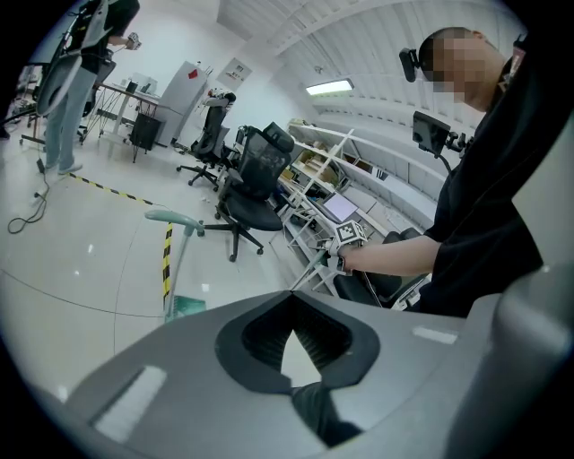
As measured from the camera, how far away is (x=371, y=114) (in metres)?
2.123

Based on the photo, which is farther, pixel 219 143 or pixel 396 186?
pixel 396 186

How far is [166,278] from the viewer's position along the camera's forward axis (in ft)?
2.096

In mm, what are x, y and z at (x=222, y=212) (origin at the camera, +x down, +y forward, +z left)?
(-150, 1340, 695)

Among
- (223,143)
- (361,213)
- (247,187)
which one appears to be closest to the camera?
(247,187)

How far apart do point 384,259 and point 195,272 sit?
1.063m

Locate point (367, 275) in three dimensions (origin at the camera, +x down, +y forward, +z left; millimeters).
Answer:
(467, 1159, -750)

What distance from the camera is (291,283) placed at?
1.412 meters

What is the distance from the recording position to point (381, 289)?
103.8 cm

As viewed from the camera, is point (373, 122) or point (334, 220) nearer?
point (334, 220)

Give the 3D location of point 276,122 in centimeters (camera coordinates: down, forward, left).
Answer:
(-260.0, 286.8, 30.7)

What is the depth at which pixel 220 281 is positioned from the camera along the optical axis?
89.9 centimetres

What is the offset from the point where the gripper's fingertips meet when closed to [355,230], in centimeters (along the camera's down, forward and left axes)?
(-4.2, 27.4, -19.2)

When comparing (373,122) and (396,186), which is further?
(396,186)

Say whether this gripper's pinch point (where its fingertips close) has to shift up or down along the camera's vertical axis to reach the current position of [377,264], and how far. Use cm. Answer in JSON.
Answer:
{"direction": "down", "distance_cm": 5.1}

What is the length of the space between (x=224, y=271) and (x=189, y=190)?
1199 millimetres

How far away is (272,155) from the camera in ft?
4.059

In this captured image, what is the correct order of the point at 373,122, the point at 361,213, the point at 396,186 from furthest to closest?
1. the point at 396,186
2. the point at 373,122
3. the point at 361,213

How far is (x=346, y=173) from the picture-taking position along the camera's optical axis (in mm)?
2235

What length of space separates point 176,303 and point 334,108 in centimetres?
464.8

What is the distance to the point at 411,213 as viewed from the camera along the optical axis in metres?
1.350

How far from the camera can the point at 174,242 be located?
2.803ft

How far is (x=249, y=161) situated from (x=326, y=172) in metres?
1.433

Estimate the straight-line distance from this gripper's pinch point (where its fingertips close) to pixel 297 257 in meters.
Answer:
1.871

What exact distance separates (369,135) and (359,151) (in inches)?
30.01

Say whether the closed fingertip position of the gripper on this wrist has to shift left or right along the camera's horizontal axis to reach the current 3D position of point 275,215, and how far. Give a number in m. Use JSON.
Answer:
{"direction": "left", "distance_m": 0.134}

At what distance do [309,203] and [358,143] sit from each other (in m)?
1.511
